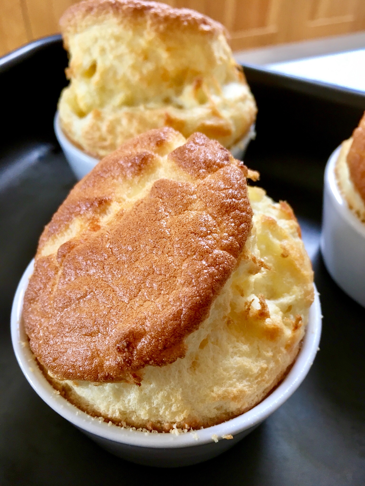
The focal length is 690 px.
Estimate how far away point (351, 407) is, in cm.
24.7
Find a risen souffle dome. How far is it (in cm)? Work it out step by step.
Pixel: (169, 289)
Edges: (122, 422), (215, 143)
Size in the image = √((215 - 122)² + (422 - 143)²) = 294 px
Actual size ≈ 8.6 cm
Depth = focal length × actual size / size in the image = 690 × 8.6 / 294 = 20.2 cm
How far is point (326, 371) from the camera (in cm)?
25.7
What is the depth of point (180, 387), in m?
0.194
